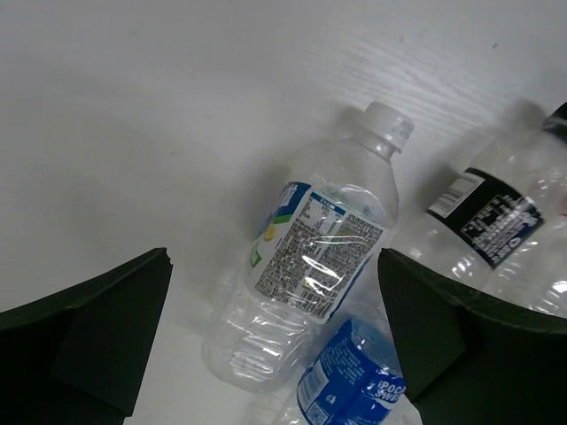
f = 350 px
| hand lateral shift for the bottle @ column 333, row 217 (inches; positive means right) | +1.3 |
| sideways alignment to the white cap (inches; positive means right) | +2.5 |
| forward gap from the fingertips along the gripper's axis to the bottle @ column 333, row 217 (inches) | 1.6 |
